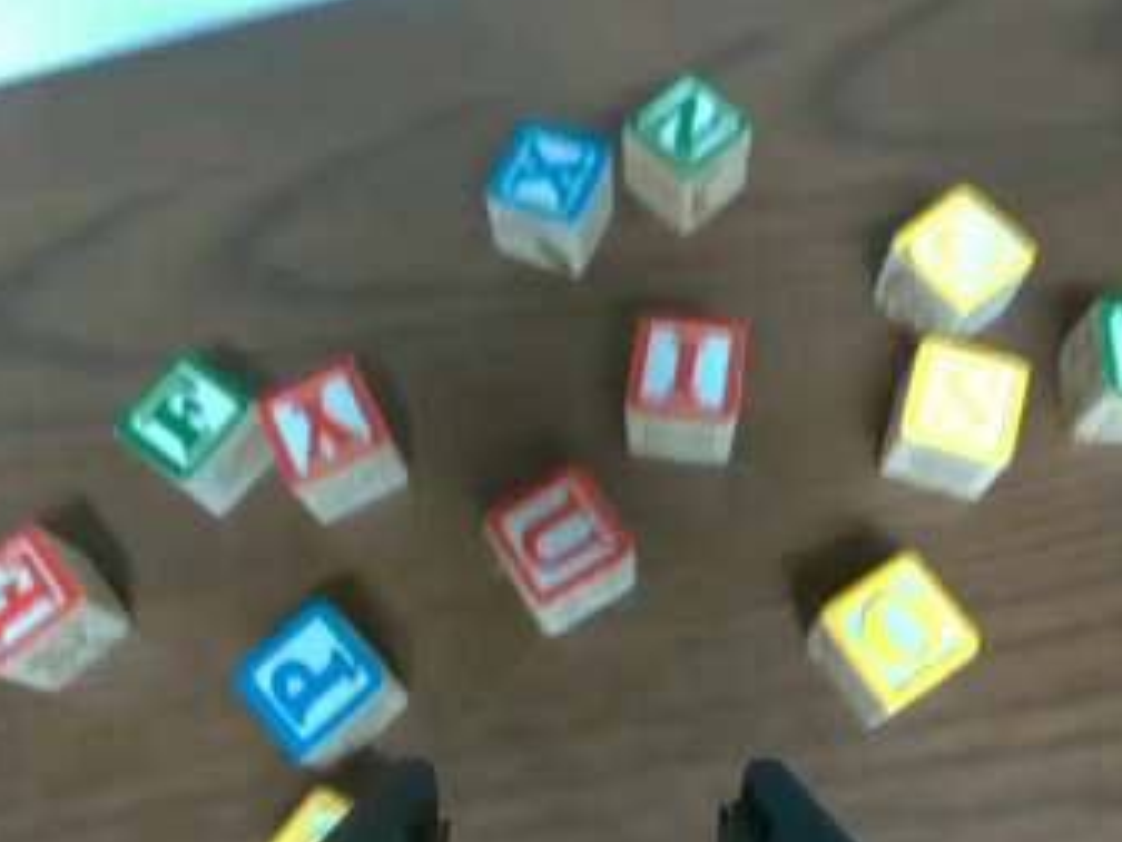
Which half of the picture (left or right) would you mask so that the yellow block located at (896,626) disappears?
right
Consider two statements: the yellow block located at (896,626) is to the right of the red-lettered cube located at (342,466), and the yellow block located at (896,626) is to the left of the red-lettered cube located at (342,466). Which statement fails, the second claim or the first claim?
the second claim
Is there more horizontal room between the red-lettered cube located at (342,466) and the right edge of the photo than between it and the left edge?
yes
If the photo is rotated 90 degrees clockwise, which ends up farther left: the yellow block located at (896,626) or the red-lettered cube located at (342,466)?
the yellow block
